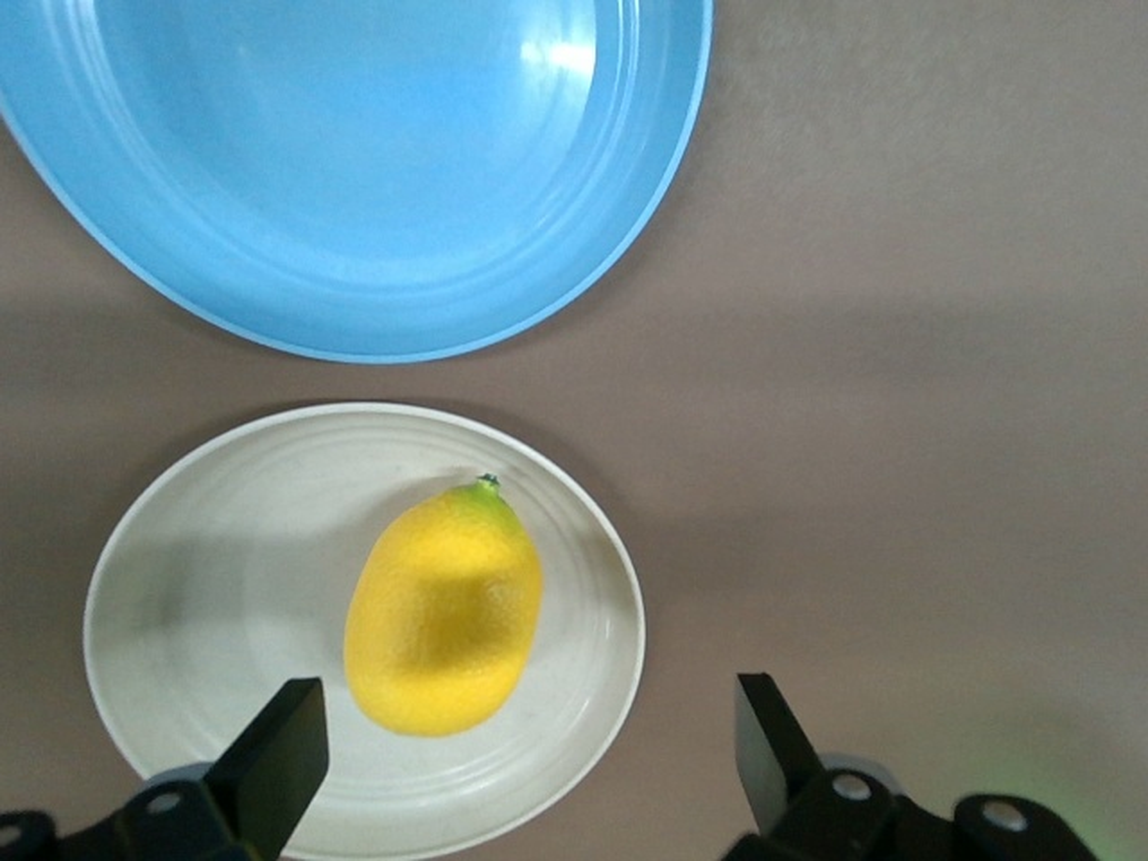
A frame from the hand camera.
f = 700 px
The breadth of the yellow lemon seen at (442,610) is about 2.3 inches.
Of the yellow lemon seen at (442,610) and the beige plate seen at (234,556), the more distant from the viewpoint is the beige plate.
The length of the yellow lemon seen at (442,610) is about 3.2 inches.
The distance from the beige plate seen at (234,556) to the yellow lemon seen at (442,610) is 3.6 inches.
